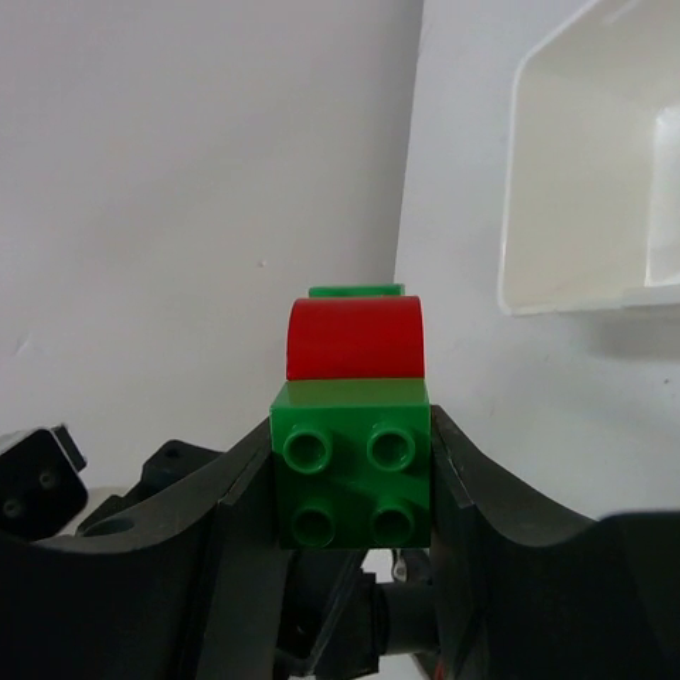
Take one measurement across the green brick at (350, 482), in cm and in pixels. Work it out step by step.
True size ≈ 3.5 cm
Opposite edges: (350, 380), (350, 547)
Apparent size = 547 - 380 = 167 px
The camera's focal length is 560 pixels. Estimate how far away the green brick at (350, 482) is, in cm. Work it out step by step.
Distance from the camera = focal length × true size / apparent size = 560 × 3.5 / 167 = 11.7 cm
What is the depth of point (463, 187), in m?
0.57
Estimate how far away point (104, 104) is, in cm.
67.2
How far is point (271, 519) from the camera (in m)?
0.11
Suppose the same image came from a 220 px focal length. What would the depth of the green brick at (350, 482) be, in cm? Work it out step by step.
Distance from the camera = focal length × true size / apparent size = 220 × 3.5 / 167 = 4.6 cm
